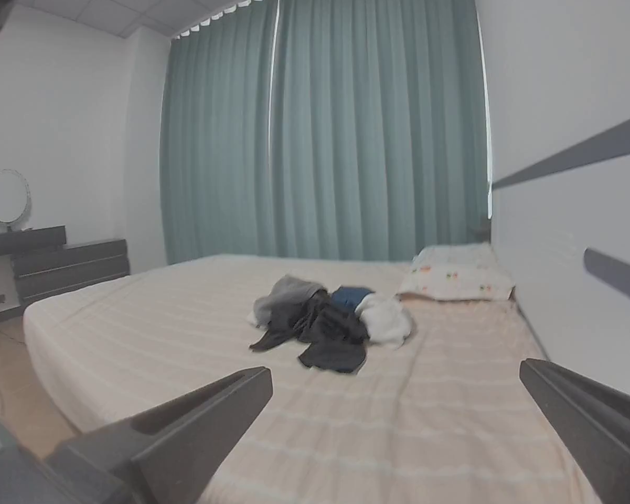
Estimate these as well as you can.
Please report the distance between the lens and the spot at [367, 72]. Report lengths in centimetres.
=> 174.3cm
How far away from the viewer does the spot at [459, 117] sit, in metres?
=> 1.514m
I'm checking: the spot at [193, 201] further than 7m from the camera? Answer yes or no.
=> no
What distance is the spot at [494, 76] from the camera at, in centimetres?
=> 97.0cm
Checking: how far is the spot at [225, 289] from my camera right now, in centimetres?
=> 126.5cm
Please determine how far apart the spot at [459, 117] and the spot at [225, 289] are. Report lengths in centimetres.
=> 174.8cm
